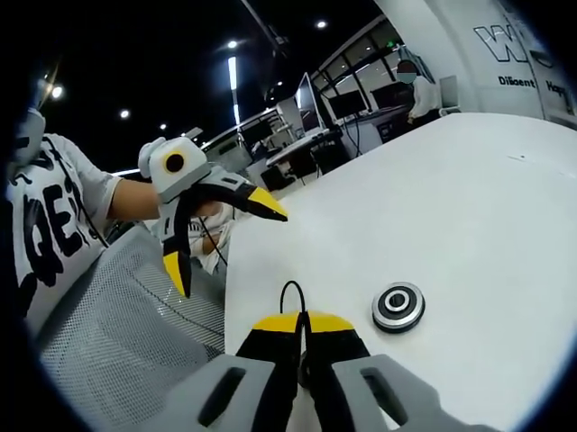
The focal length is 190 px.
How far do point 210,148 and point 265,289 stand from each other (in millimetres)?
5091

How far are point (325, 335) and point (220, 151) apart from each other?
16.837 ft

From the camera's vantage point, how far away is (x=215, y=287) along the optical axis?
0.945 feet

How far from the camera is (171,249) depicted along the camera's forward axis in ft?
0.53

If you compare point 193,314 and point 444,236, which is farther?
point 193,314

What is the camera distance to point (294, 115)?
4322mm

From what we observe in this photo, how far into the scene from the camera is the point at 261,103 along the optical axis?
4.19 meters

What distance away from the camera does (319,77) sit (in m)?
3.73

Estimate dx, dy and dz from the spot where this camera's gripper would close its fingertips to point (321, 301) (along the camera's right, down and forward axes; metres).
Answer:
(0.020, 0.020, 0.058)

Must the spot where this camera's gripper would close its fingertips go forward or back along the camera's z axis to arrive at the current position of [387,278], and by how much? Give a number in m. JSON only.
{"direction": "forward", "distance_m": 0.041}

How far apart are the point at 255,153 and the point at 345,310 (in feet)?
12.46

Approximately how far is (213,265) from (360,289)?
0.85 metres

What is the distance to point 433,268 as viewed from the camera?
5.65 inches

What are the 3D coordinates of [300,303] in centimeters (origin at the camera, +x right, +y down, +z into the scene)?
(0.3, 8.9, 19.1)

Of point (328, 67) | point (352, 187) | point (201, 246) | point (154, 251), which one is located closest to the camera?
point (154, 251)

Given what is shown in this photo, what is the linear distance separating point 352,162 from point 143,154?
0.55 metres

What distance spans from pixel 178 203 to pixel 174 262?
0.254 ft

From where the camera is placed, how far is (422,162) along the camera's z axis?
0.34m

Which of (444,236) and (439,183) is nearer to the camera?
(444,236)

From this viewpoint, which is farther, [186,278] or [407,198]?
[407,198]

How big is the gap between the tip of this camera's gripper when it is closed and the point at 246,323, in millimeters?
115

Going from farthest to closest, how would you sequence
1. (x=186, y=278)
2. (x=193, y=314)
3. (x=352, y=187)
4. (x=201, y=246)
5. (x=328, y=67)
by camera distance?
1. (x=328, y=67)
2. (x=201, y=246)
3. (x=352, y=187)
4. (x=193, y=314)
5. (x=186, y=278)

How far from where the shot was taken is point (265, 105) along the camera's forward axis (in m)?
4.38

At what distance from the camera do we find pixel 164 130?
301.9cm

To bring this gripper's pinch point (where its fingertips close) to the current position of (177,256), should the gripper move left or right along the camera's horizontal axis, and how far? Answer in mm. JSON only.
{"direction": "left", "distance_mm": 121}

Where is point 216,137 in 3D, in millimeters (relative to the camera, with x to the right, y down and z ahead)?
(-2099, -2182, 4287)

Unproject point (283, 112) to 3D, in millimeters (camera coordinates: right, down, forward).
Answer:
(-364, -2788, 4288)
